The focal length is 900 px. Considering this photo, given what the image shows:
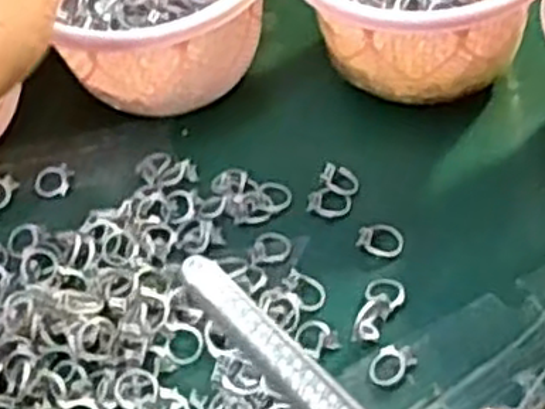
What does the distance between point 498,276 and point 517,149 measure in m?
0.09

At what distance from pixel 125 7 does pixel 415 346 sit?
26.1 cm

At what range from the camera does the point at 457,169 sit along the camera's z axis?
1.594 feet

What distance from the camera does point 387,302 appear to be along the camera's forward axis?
0.42 m

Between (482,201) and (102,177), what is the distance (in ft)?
0.70

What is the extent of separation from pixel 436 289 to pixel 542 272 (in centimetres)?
5.3

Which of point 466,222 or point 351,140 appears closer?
point 466,222

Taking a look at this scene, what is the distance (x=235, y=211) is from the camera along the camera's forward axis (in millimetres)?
480

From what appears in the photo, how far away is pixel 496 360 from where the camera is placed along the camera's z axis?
0.41 meters

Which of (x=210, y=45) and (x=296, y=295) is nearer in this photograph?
(x=296, y=295)

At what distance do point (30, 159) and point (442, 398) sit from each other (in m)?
0.27

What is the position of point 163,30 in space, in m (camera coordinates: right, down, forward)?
(-0.057, -0.091, 0.469)

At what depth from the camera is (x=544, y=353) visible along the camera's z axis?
40.7 cm

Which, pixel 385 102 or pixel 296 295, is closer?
pixel 296 295

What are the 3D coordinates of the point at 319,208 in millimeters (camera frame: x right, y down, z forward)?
(25, 2, 476)

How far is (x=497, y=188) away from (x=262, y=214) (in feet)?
0.42

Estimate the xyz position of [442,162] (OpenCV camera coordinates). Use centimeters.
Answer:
(9.4, -2.3, 49.1)

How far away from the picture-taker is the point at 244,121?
0.53 meters

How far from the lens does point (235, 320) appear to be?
0.28 meters

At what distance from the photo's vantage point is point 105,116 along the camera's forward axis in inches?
21.53

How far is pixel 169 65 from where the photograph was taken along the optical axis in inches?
19.22
